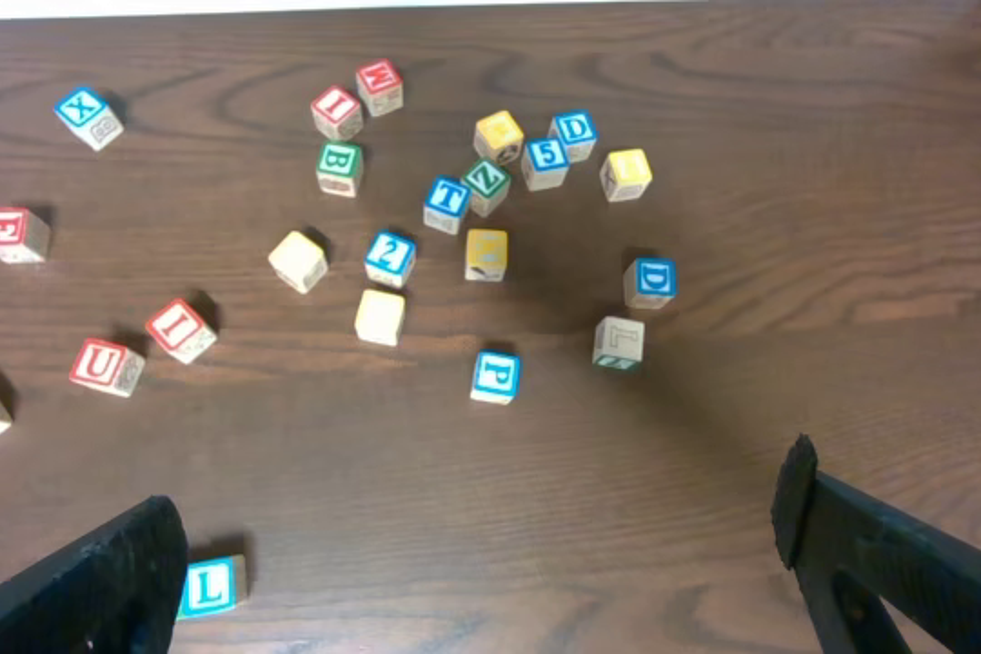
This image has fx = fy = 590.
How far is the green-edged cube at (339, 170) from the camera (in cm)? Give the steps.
True span: about 4.0 cm
Endpoints: (336, 192), (344, 142)
Span in the image = sqrt((344 - 336)^2 + (192 - 142)^2) = 51 px
Depth = focal length * true span / span in the image = 590 * 4.0 / 51 = 46.3 cm
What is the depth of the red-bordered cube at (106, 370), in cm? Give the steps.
True span: about 3.2 cm
Endpoints: (100, 389), (115, 344)
Span in the image = sqrt((115 - 100)^2 + (389 - 344)^2) = 47 px
Depth = focal length * true span / span in the image = 590 * 3.2 / 47 = 40.2 cm
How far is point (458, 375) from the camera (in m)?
0.451
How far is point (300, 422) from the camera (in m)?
0.430
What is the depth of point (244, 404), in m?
0.431
